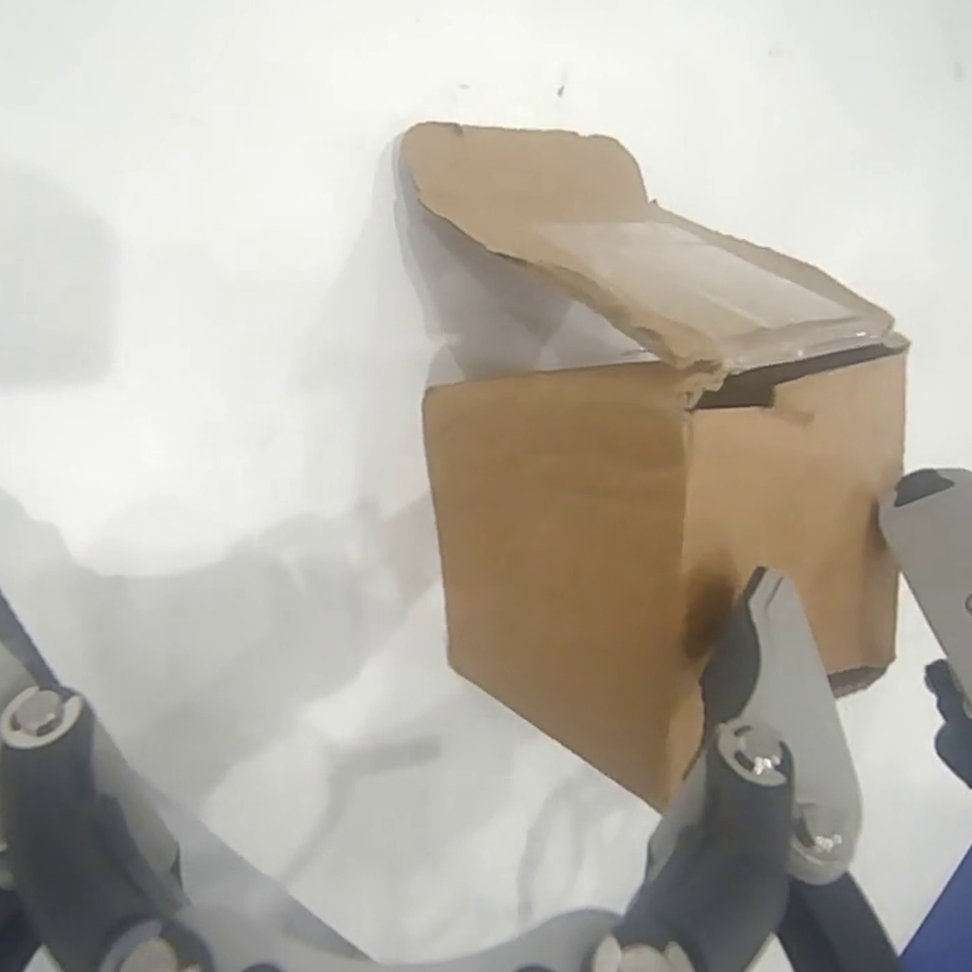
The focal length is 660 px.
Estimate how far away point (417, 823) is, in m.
0.20
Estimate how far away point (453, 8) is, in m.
0.15
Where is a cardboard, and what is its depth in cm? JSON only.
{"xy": [605, 512], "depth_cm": 12.5}
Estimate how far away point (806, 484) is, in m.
0.13
